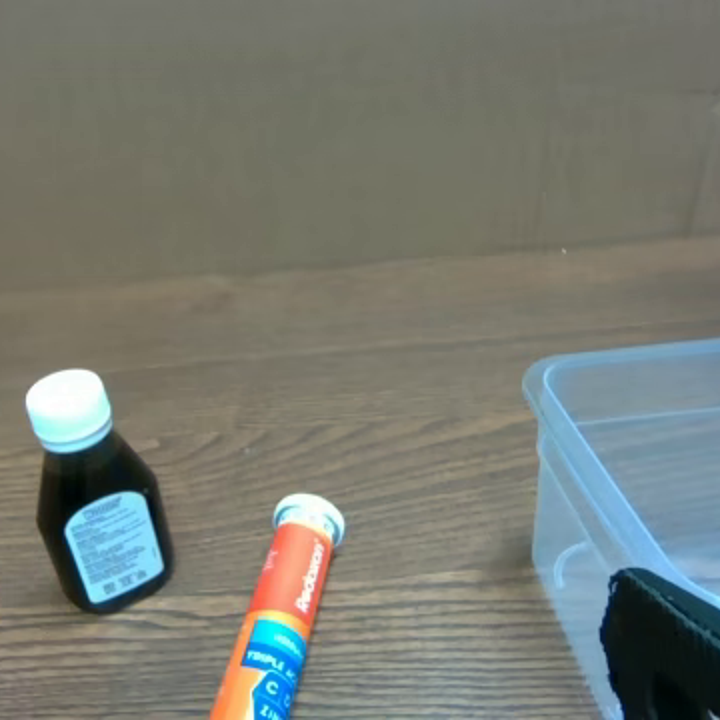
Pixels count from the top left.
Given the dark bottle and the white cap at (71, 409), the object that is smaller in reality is the white cap.
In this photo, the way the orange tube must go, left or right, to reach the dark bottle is left.
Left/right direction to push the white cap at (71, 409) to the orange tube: right.
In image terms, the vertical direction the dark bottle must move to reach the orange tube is down.
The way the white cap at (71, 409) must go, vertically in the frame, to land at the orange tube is down.
